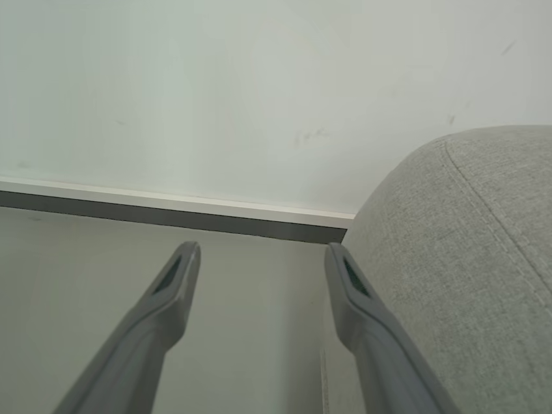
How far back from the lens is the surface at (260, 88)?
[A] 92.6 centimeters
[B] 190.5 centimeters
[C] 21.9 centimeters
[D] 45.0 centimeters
D
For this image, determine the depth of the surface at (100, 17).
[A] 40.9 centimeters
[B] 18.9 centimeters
A
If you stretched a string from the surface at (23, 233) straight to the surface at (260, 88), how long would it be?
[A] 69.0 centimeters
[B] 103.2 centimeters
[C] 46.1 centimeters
C
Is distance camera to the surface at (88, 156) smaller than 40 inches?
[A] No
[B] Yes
B
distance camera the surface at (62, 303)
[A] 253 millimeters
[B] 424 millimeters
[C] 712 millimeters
B
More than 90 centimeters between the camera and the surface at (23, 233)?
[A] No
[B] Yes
A
